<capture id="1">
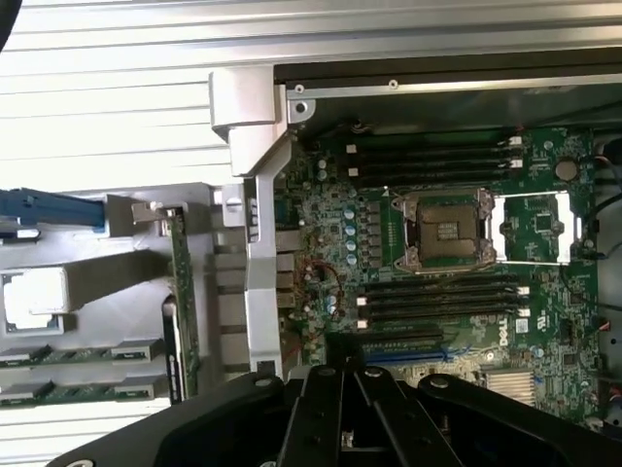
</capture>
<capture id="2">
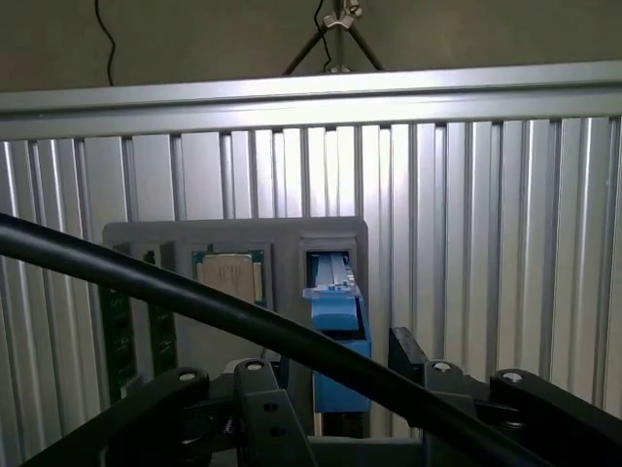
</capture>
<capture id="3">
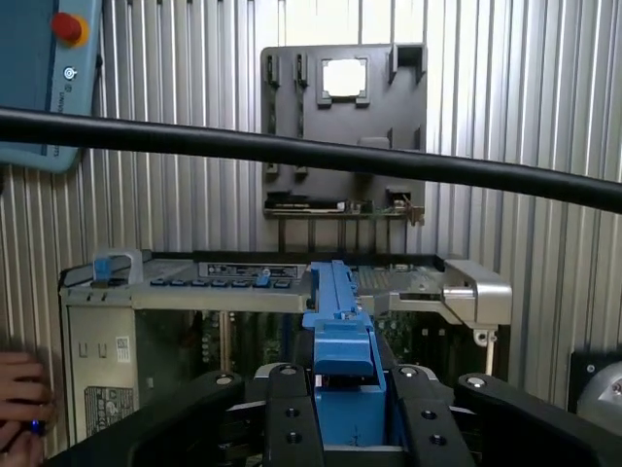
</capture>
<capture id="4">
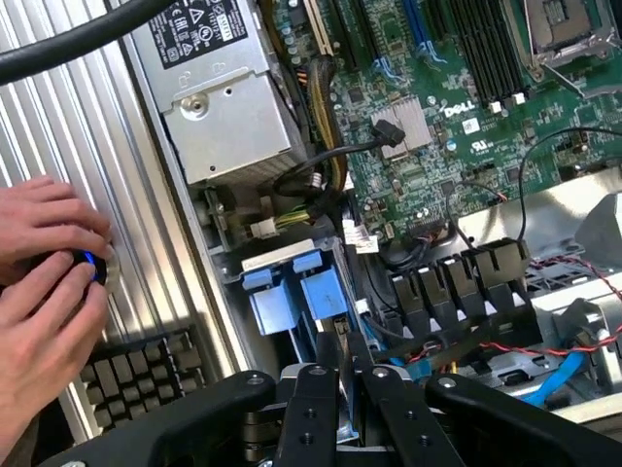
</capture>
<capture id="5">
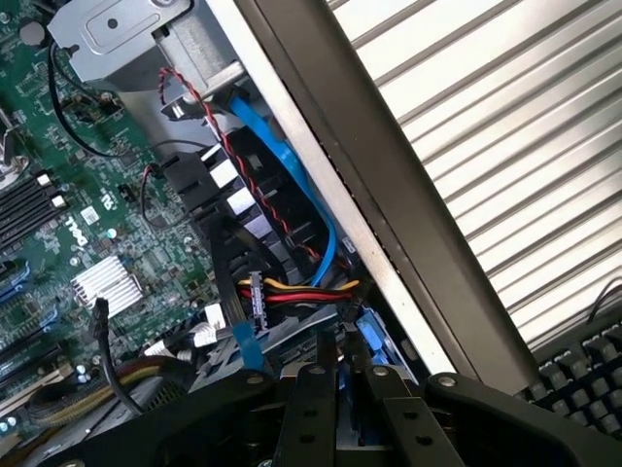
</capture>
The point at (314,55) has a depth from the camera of 169 mm.
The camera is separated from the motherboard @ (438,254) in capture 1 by 357 mm.
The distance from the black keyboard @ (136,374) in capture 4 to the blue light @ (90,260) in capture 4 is 121 mm.
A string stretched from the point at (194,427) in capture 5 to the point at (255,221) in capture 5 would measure 172 mm.
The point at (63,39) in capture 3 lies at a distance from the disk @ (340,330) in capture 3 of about 518 mm.
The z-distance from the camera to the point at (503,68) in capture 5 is 345 mm.
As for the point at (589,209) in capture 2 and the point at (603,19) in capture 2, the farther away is the point at (603,19) in capture 2.
